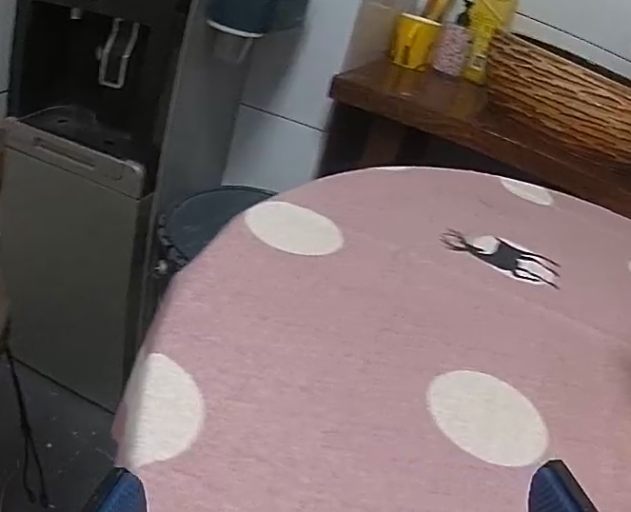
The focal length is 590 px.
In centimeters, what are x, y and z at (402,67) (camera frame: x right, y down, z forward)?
(16.6, -37.2, 109.6)

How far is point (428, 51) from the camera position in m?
1.11

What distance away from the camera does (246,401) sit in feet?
0.87

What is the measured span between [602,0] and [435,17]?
1.226 ft

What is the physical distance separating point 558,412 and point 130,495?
0.904 ft

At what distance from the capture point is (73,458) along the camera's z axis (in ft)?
3.16

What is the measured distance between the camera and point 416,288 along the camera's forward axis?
0.39m

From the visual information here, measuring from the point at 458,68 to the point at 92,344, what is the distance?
88.3cm

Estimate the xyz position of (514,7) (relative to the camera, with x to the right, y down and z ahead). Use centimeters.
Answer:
(41.3, -53.8, 111.4)

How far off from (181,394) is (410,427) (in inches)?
4.41

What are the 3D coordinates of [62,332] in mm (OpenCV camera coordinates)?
(-478, 135, 1023)

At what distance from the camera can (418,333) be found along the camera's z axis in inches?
13.56

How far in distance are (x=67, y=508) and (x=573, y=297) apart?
34.38 inches

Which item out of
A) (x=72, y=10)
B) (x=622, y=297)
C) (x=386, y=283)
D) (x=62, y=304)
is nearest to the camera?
(x=386, y=283)

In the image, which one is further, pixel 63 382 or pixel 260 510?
pixel 63 382

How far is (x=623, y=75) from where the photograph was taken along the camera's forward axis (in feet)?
3.65

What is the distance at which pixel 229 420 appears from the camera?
0.826ft

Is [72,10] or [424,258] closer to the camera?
[424,258]

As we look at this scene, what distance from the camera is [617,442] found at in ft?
0.97

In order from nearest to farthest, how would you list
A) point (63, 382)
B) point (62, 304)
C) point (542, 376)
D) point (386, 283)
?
point (542, 376) < point (386, 283) < point (62, 304) < point (63, 382)

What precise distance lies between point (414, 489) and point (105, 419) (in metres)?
0.96

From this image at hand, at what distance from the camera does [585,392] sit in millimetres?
332

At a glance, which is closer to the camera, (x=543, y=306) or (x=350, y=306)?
(x=350, y=306)
